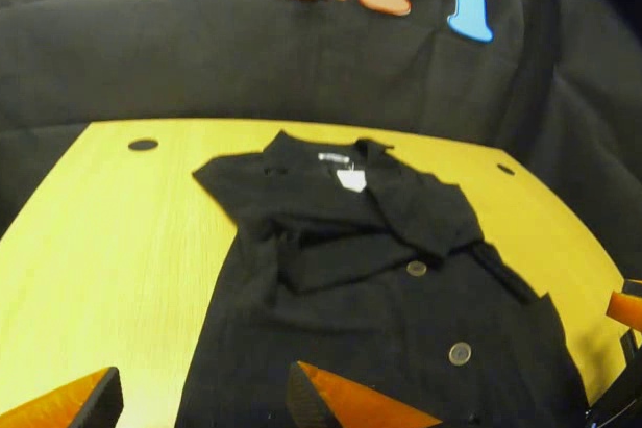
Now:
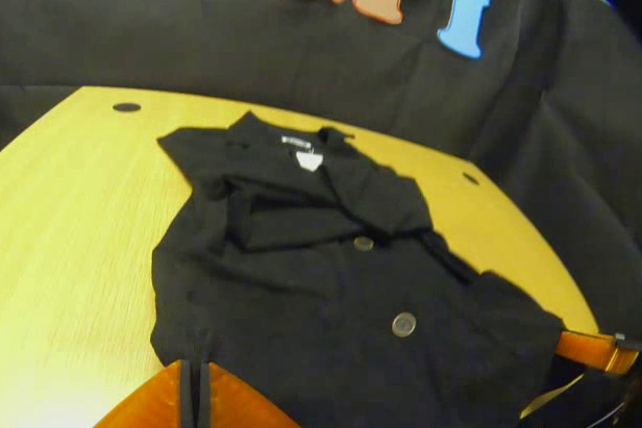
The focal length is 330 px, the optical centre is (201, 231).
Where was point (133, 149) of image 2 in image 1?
[163, 190]
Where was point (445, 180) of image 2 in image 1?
[481, 175]
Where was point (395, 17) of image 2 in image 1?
[403, 7]
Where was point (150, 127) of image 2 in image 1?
[174, 163]
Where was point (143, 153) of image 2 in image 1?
[174, 193]
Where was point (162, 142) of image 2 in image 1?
[197, 176]
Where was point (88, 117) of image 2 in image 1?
[105, 159]
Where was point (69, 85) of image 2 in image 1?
[77, 123]
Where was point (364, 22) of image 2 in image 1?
[372, 17]
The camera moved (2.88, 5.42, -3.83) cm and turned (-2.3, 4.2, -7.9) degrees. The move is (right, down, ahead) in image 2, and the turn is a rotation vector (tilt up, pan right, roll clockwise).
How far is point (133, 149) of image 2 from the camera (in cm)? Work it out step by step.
Match in image 1: (163, 190)
Lens distortion: too large to triangulate
Estimated depth ≈ 42.7 cm
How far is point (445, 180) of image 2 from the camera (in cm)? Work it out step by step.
Match in image 1: (481, 175)
Lens distortion: too large to triangulate
Estimated depth ≈ 54.0 cm
